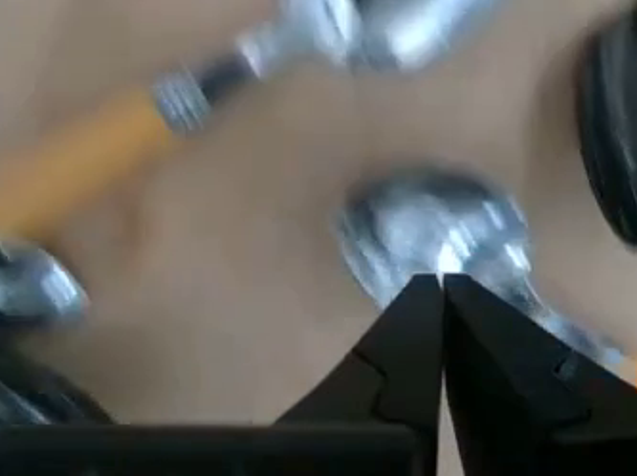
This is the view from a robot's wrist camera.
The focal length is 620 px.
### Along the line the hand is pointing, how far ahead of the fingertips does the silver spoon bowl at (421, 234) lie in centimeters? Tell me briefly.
About 3 cm, forward only.

